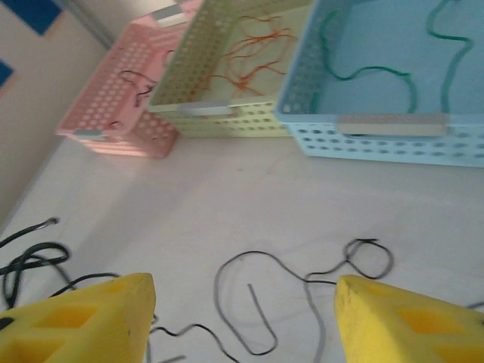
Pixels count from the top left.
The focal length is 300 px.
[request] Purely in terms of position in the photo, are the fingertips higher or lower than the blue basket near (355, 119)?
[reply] lower
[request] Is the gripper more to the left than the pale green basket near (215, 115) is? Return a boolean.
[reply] false
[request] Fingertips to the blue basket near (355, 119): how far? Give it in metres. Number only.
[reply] 0.196
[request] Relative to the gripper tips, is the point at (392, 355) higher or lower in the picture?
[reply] lower
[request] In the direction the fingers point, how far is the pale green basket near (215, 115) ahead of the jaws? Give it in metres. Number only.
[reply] 0.300
